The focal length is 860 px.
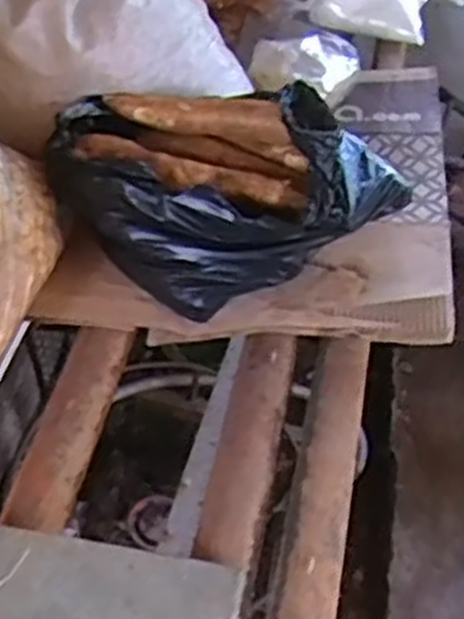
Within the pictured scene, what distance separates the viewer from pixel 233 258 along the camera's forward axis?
0.823 meters

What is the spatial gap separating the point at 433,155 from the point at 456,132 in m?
0.769

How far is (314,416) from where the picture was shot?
0.776m

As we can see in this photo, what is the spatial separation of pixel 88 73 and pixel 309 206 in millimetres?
283

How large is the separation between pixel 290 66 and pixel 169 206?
0.339 metres

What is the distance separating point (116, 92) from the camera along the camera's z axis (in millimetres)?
893

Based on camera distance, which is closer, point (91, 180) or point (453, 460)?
point (91, 180)

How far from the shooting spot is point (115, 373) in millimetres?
835

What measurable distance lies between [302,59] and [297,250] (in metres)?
0.340

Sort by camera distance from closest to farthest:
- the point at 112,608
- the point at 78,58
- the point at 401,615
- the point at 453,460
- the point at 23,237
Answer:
the point at 112,608 → the point at 23,237 → the point at 78,58 → the point at 401,615 → the point at 453,460

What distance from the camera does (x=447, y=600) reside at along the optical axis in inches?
62.91

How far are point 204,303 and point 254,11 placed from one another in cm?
62.1

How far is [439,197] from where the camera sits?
929 millimetres

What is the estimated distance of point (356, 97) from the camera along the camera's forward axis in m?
1.059

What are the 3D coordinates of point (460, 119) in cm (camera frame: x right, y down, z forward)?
(44.2, -36.8, 164.8)

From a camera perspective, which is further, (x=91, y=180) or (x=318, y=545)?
(x=91, y=180)

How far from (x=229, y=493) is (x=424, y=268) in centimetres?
30.0

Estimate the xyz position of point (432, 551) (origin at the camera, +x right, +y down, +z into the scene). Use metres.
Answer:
(0.375, 0.448, 1.672)

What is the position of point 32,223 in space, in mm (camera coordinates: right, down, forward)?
(-189, -81, 806)

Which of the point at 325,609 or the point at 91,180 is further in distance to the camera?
the point at 91,180

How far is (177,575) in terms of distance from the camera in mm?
662

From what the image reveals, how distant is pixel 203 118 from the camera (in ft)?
2.878

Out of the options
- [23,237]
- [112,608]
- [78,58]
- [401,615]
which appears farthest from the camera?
[401,615]
